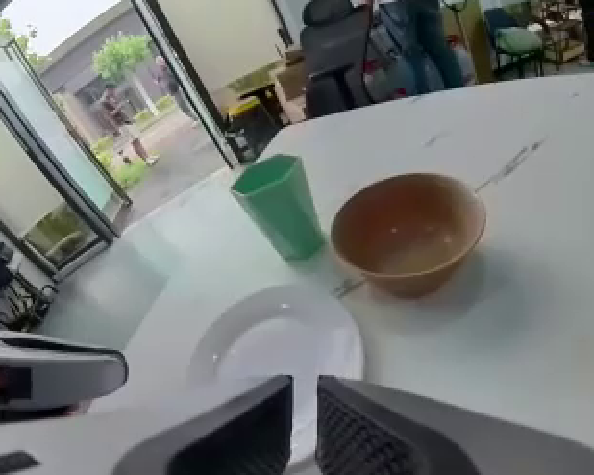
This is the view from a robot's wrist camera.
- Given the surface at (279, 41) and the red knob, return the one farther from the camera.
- This image doesn't seem to have a red knob in it.
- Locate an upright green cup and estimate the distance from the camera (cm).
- (277, 208), 25.0 centimetres
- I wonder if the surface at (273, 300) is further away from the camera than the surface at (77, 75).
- nope
